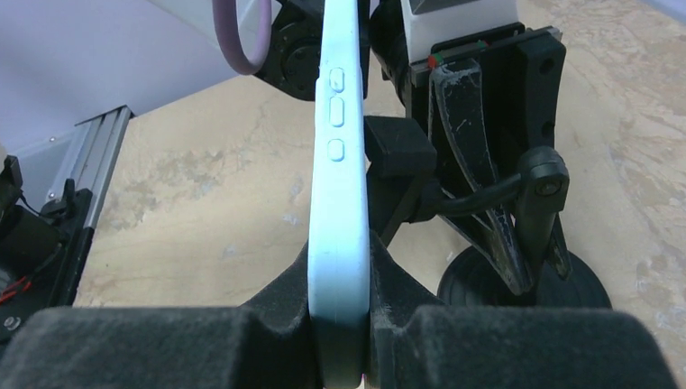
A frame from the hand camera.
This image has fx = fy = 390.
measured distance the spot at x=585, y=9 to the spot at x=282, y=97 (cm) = 39.5
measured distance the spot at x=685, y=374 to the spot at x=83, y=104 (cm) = 79.8
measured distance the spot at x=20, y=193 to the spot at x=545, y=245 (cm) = 50.0
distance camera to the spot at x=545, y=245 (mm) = 198
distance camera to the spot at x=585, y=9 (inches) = 18.4
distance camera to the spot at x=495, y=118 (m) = 0.202
